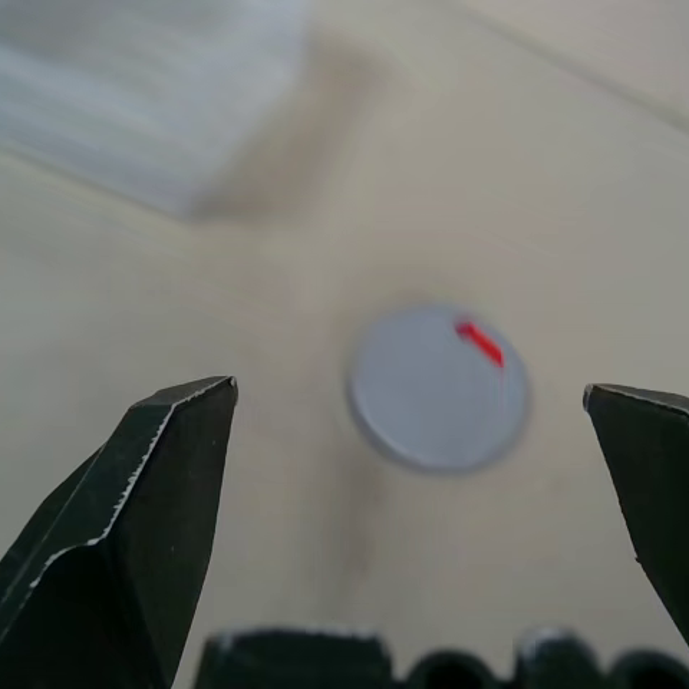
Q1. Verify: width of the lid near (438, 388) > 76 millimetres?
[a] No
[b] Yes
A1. [a]

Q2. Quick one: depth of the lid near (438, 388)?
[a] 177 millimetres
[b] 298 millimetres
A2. [a]

